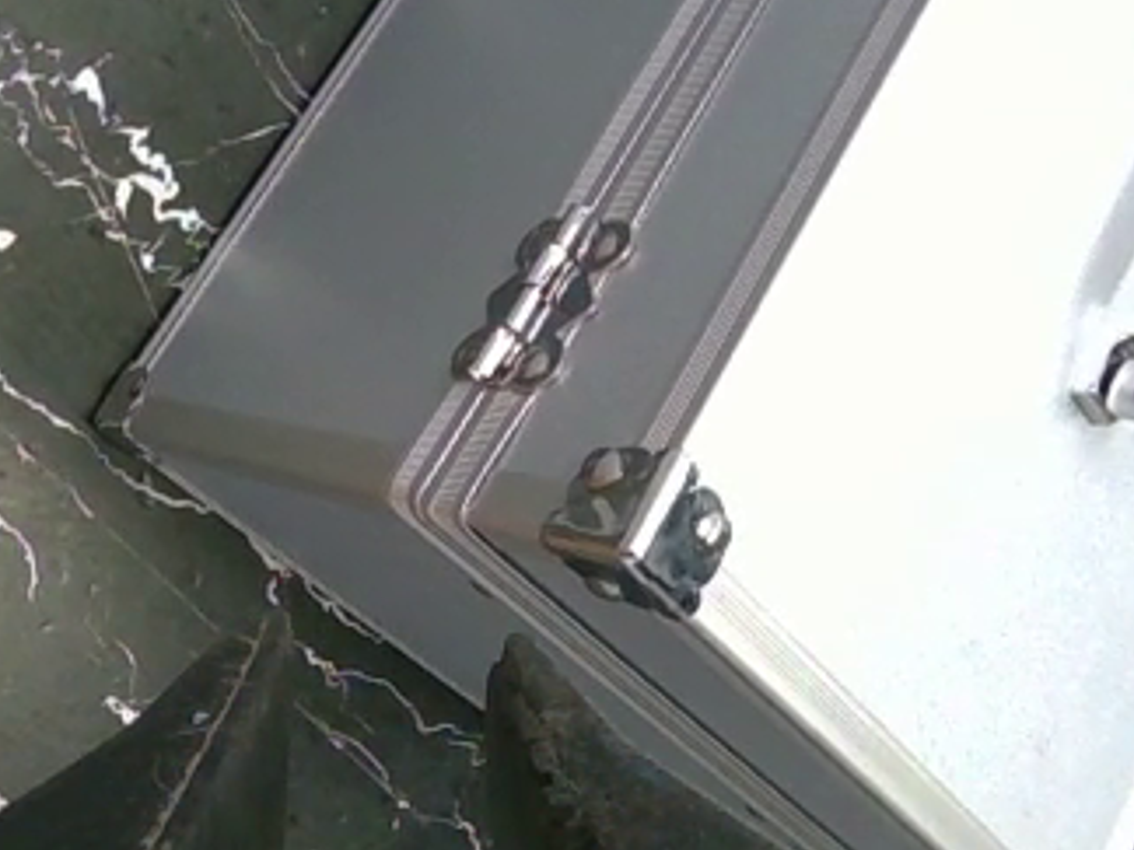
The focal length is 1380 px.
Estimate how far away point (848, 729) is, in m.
0.20
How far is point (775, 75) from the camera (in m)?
0.20
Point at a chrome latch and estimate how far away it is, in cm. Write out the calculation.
Location: (638, 526)
Edge pixels: (569, 486), (720, 567)
Apparent size = √((720 - 569)² + (567 - 486)²) = 171 px
Real size ≈ 2.2 cm
Depth = focal length · real size / apparent size = 1380 · 2.2 / 171 = 17.8 cm
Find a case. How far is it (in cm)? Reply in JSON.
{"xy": [939, 43], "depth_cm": 19.2}
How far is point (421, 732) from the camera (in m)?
0.36
